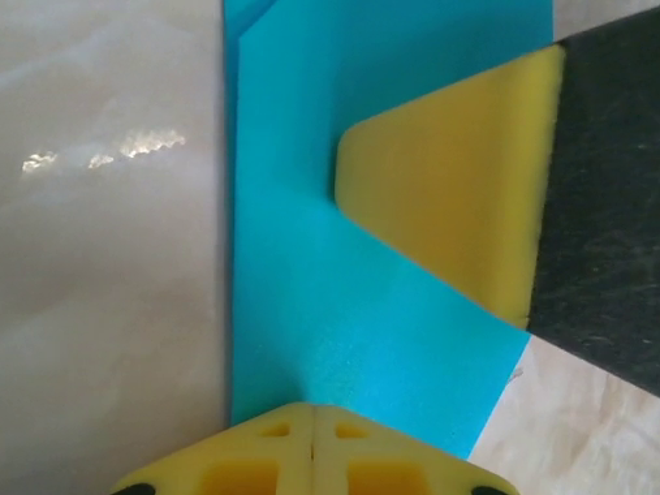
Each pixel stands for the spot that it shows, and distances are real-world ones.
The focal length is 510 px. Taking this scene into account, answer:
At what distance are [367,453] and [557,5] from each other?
0.126 m

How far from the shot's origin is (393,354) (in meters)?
0.109

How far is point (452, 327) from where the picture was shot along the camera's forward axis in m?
0.123

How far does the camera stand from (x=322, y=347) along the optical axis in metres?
0.094

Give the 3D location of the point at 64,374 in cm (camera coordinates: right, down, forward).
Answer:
(-3.6, 1.7, 6.7)

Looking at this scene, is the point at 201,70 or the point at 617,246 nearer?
the point at 617,246

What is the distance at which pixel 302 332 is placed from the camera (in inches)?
3.55

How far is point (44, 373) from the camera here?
65 millimetres

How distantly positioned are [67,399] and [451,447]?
94 mm

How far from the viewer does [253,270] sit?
0.083 metres

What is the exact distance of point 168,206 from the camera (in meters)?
0.073

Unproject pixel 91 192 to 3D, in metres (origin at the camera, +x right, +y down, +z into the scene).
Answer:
(-0.031, -0.007, 0.066)

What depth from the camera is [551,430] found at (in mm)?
167

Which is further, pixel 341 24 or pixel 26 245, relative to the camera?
pixel 341 24

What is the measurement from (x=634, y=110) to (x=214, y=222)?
0.184 feet

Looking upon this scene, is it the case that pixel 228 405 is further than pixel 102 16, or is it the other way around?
pixel 228 405

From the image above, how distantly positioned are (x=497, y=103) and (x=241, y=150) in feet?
0.128

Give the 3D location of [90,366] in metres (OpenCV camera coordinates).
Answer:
(-0.033, 0.016, 0.069)

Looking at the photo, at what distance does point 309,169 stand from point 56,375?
5.0cm

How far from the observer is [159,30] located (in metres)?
0.069

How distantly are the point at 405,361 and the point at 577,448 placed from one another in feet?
0.359
